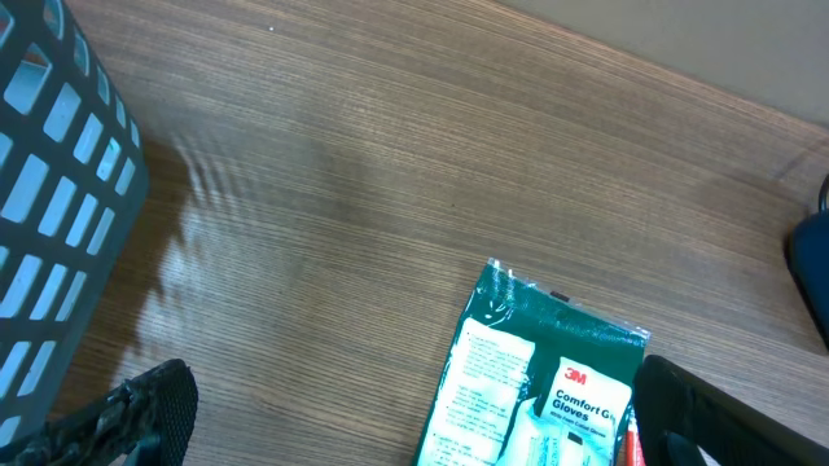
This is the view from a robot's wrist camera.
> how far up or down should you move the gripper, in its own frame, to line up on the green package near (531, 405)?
It's 15.5 cm down in the gripper's frame.
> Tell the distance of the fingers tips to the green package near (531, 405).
21.8 cm away.
